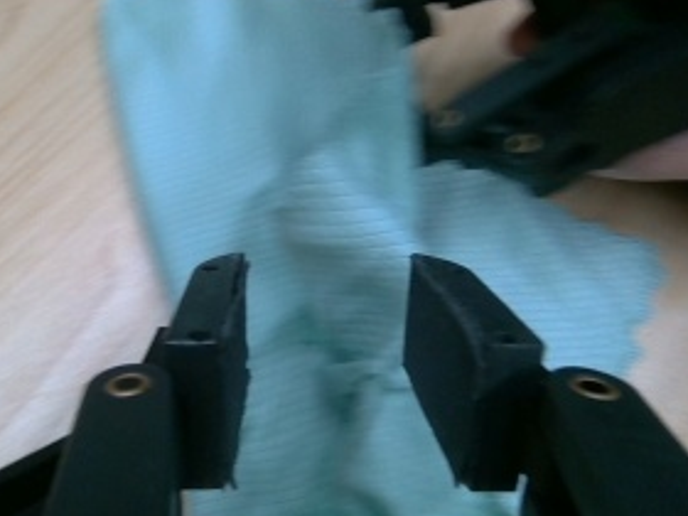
Determine whether the point at (544,502) or the point at (168,175) is closer to the camera. Reply in plain English.

The point at (544,502) is closest.

At what distance from the camera does the point at (67,148) appear? (in centimeters) Reply in plain English.

Close to 17.2 centimetres.

From the camera, how far is the point at (667,335)? (in centimeters) Reply in plain English.

Roughly 18.1 centimetres from the viewpoint.

Camera distance of the point at (278,23)? (in centimeters) Reply in plain English.

19.3 centimetres, roughly.

Depth check: is the point at (492,249) in front of the point at (679,94) from the camera's point of view? Answer yes or no.

no

How distant is the point at (679,94) from the point at (544,502)? (in centimeters) Reply in plain English.

About 10.5 centimetres, straight-line.

